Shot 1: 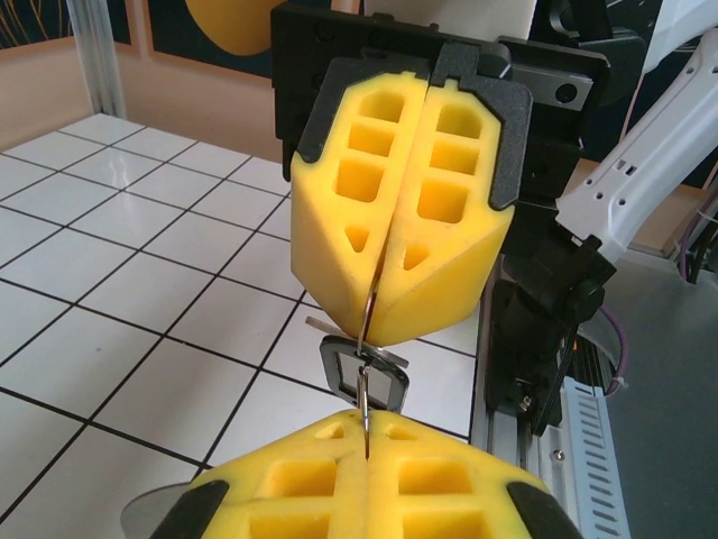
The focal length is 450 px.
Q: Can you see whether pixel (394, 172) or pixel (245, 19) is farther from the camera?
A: pixel (245, 19)
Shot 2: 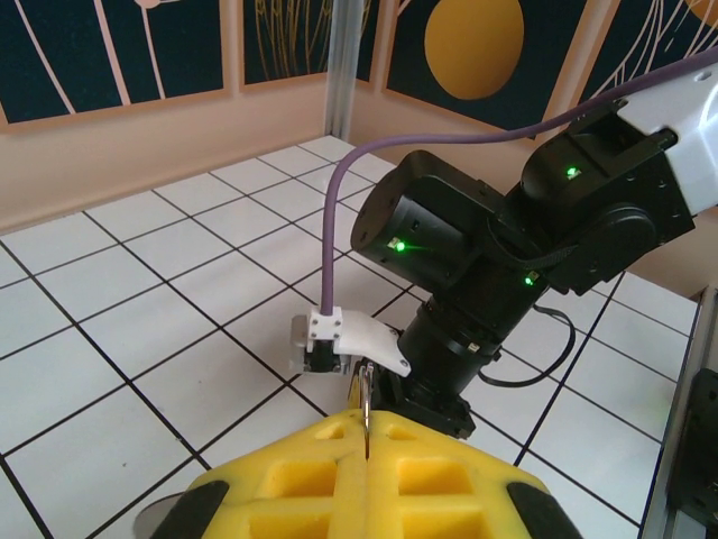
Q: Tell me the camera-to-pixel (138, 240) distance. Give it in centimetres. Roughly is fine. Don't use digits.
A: fifty-six centimetres
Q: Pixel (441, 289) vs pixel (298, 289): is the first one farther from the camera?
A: no
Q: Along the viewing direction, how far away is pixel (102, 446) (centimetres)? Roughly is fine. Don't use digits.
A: thirty-five centimetres
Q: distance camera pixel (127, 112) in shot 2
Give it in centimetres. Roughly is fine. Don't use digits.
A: sixty-two centimetres
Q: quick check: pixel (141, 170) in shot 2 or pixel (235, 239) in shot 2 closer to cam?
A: pixel (235, 239) in shot 2
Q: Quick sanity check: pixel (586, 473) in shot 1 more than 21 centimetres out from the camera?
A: yes
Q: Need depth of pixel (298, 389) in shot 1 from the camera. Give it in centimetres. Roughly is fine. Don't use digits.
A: forty centimetres
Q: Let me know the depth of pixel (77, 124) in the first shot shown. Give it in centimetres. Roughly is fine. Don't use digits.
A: seventy-three centimetres
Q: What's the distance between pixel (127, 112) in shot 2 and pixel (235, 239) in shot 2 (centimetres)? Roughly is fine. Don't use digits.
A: twenty-five centimetres
